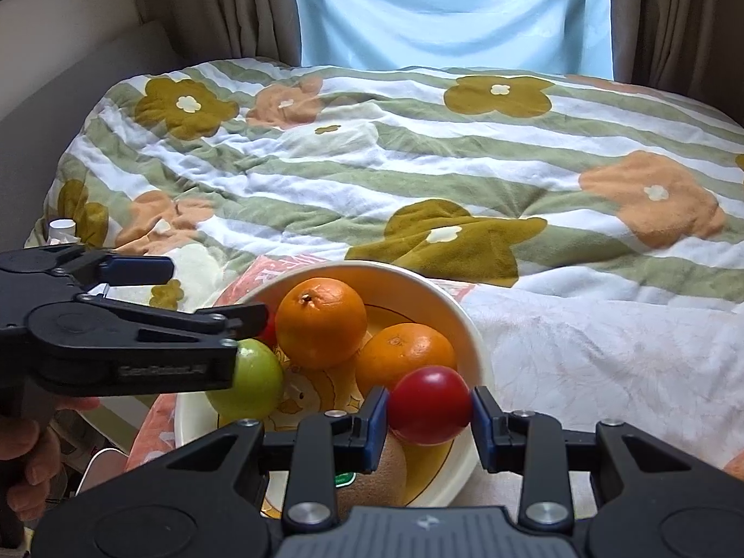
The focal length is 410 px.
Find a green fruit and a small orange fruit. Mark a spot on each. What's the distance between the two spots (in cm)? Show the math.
Green fruit: pixel (253, 396), depth ≈ 22.0 cm
Small orange fruit: pixel (320, 320), depth ≈ 23.7 cm
Offset in the image plane ≈ 5.9 cm
Depth offset = 23.7 − 22.0 = 1.7 cm
Total distance = √(offset in the image plane² + depth offset²) = √(5.9² + 1.7²) = 6.1 cm
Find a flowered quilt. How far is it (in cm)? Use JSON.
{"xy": [552, 185], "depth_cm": 68.7}
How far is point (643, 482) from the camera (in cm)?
6.1
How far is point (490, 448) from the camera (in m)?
0.099
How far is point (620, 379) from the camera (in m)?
0.244
